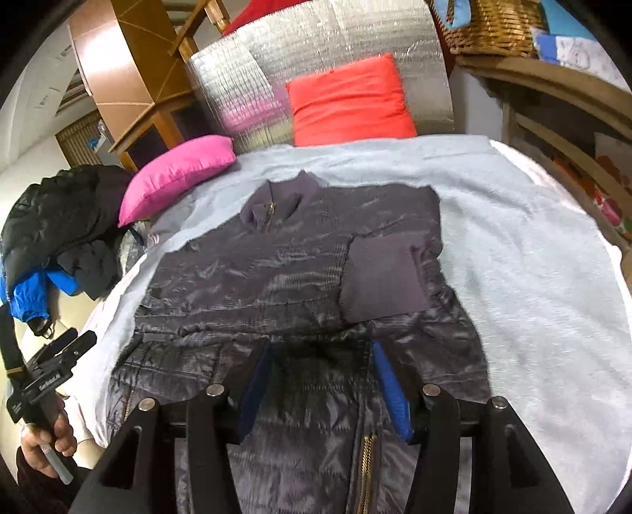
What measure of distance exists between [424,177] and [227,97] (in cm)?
92.8

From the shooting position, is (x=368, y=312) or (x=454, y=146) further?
(x=454, y=146)

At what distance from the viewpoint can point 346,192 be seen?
15.28 inches

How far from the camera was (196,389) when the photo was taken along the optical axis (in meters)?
0.227

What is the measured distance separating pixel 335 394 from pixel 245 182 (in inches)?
21.98

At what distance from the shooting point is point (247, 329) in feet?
0.751

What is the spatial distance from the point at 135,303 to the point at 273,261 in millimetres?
404

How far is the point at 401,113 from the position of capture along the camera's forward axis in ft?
1.962

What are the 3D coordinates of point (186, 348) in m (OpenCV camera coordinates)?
(-0.173, 0.091, 0.272)

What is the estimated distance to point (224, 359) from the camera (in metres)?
0.243

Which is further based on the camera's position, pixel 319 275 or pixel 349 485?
pixel 319 275

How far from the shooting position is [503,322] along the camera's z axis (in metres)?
0.186

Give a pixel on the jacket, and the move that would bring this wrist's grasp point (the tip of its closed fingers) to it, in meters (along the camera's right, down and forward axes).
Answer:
(284, 269), offset (-0.039, -0.046, 0.137)

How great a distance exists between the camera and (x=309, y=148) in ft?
1.981

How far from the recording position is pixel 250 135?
93.2 centimetres

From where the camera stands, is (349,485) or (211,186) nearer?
(349,485)

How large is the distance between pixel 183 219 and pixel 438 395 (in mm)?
749

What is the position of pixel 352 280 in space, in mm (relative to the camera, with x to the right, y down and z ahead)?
(31, 2, 224)
